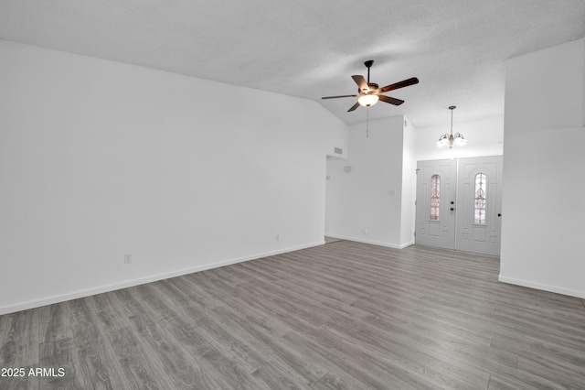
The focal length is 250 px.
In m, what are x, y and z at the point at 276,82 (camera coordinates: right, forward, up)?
(-0.30, 4.86, 2.13)

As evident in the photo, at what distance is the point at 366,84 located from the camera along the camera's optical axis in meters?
3.60

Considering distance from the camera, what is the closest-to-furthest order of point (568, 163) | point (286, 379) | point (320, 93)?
point (286, 379)
point (568, 163)
point (320, 93)

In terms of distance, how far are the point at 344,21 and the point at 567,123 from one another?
3.48 m

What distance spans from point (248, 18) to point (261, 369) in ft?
11.4

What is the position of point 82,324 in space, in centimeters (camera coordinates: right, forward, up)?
(-216, 262, -133)

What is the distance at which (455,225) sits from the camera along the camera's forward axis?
6.31 m

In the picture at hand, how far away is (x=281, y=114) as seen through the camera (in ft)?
18.4

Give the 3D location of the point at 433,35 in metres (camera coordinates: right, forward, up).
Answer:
(1.82, 3.29, 2.06)

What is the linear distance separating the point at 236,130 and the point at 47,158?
2689 mm

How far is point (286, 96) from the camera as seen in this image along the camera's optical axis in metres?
5.68

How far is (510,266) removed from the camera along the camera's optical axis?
13.2 ft

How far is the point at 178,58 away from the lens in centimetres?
358

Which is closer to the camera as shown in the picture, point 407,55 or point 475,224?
point 407,55

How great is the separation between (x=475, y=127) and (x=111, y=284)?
785 cm

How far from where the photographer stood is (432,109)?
571cm

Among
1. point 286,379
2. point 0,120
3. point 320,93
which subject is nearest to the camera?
point 286,379

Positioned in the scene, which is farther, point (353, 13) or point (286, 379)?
point (353, 13)

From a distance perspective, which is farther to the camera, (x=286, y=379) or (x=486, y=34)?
(x=486, y=34)

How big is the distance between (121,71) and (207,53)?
4.01 feet

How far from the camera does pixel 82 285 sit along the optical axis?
328cm

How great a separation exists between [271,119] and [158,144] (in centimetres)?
236

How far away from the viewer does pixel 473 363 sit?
82.2 inches
